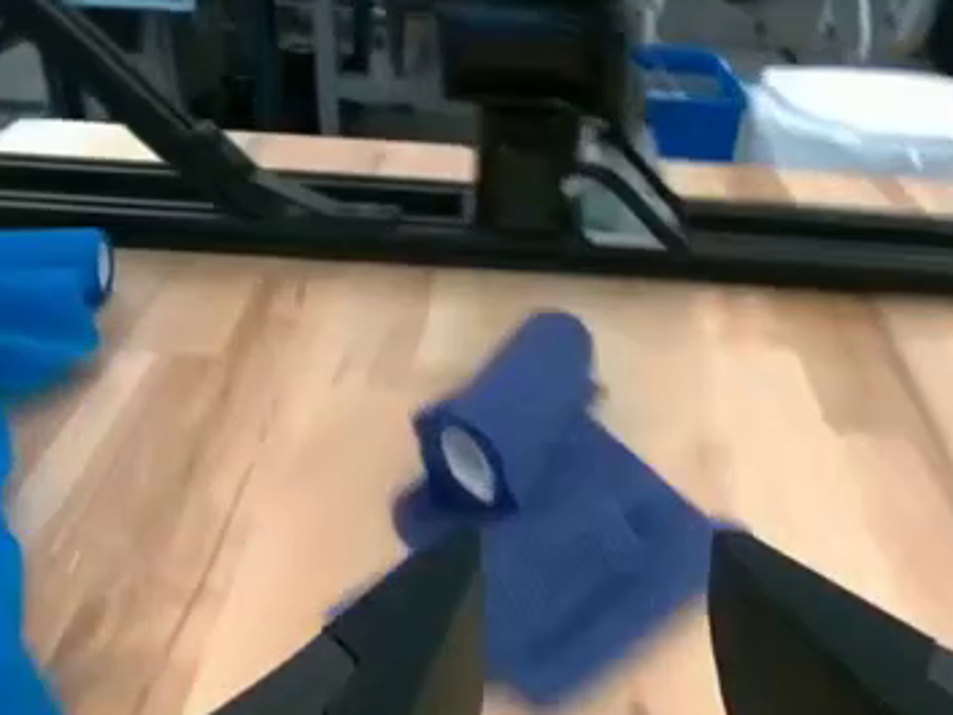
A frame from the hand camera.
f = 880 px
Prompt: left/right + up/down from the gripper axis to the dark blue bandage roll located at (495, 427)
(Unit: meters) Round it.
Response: The alignment correction needed for the dark blue bandage roll located at (495, 427) in the tool frame is 0.02 m left and 0.05 m down.

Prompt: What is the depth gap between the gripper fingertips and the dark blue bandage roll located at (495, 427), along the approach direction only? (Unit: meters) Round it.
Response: The dark blue bandage roll located at (495, 427): 0.18 m.

